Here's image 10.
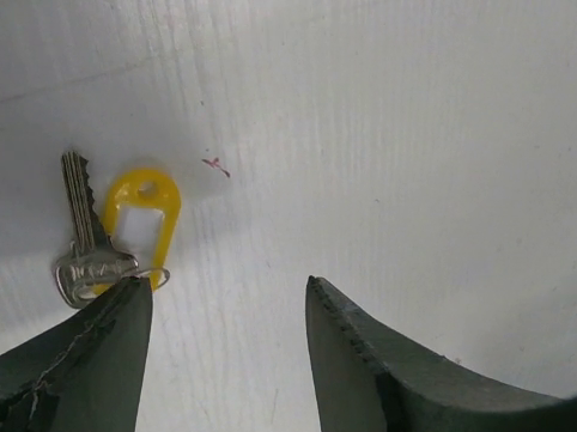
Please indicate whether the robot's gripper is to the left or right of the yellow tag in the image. right
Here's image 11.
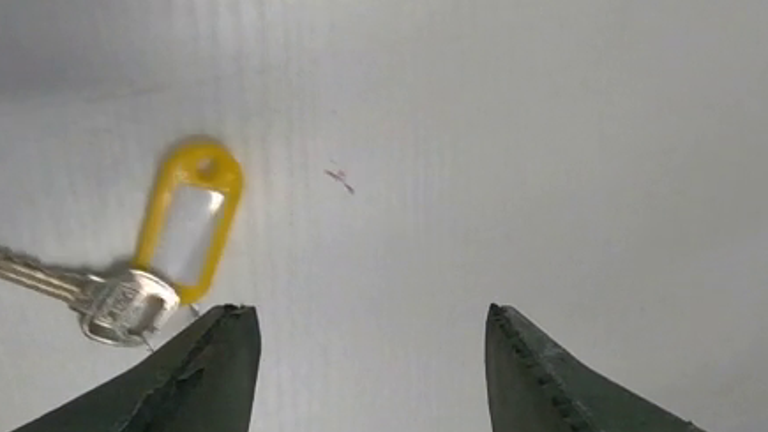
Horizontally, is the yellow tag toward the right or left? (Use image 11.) left
